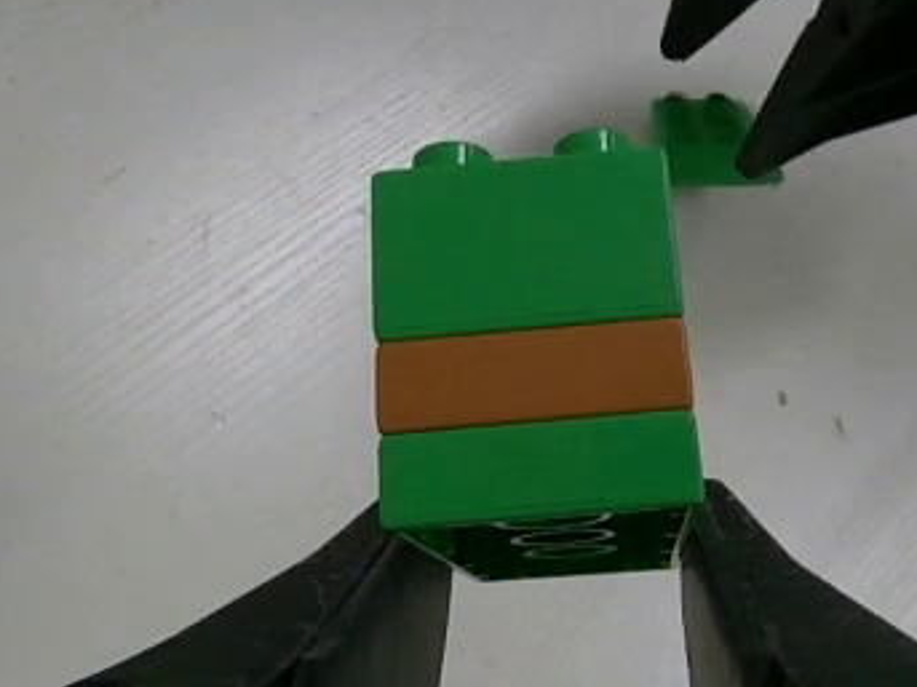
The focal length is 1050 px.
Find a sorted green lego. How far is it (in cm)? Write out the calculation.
Pixel: (699, 129)
Opposite edges: (716, 94), (716, 185)
Span in the image = 185 - 94 = 91 px
Real span ≈ 3.3 cm
Distance from the camera = focal length * real span / span in the image = 1050 * 3.3 / 91 = 38.1 cm
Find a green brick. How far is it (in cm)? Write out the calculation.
Pixel: (485, 247)
Opposite edges: (373, 246), (671, 221)
Span in the image = sqrt((671 - 373)^2 + (246 - 221)^2) = 299 px
Real span ≈ 3.1 cm
Distance from the camera = focal length * real span / span in the image = 1050 * 3.1 / 299 = 10.9 cm
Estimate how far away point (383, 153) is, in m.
0.380
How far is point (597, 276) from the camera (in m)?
0.107
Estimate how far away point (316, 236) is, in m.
0.364
